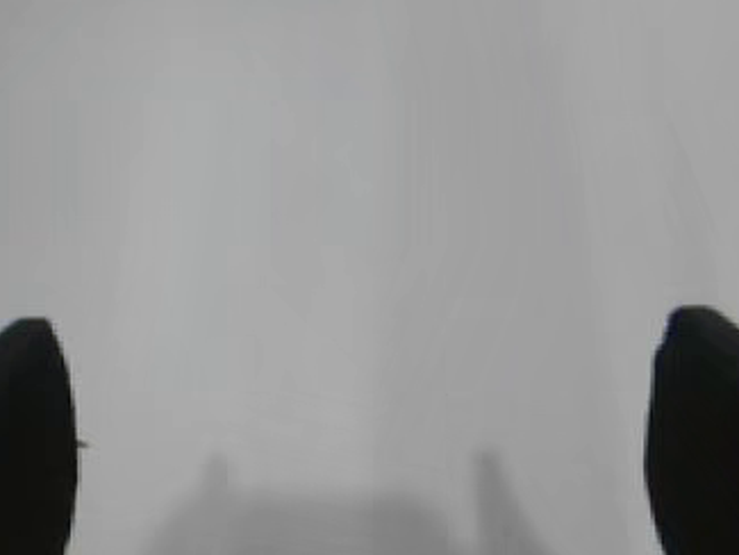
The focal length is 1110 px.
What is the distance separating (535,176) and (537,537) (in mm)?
110

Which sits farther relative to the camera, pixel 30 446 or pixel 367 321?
pixel 367 321

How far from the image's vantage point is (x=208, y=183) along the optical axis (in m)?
0.346

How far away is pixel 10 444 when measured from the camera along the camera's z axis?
103 mm

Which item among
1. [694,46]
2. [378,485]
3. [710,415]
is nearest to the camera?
[710,415]

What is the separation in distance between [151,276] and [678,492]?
0.237m

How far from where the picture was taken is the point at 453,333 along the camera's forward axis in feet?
1.041

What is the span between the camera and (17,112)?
36.3cm

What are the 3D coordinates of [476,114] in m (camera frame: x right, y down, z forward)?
(0.034, -0.052, 0.354)

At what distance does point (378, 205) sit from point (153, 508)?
108mm

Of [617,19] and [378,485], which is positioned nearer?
[378,485]

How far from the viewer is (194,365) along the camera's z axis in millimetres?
315

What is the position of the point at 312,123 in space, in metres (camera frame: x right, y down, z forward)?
(-0.018, -0.049, 0.355)

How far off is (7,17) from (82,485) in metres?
0.175

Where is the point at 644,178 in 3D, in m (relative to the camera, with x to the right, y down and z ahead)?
(0.084, -0.030, 0.340)

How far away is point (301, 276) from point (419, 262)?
0.035m

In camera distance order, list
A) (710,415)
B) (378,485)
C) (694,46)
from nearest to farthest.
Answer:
(710,415) < (378,485) < (694,46)

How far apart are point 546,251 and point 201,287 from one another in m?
0.102

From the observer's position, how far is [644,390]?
0.307 metres

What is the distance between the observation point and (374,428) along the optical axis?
30.4 cm

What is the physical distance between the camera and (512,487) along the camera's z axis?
295 millimetres

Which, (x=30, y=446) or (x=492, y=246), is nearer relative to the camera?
(x=30, y=446)

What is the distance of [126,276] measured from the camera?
1.084 ft
